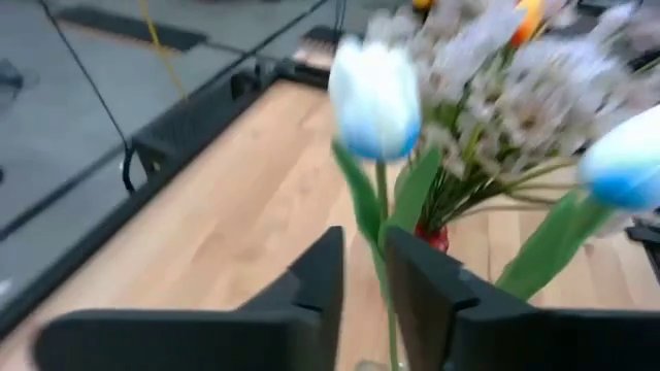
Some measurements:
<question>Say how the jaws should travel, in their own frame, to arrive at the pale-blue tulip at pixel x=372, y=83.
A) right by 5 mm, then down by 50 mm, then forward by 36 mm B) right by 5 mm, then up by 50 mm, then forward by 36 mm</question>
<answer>B</answer>
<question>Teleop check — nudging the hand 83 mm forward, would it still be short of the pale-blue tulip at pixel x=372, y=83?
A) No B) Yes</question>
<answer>A</answer>
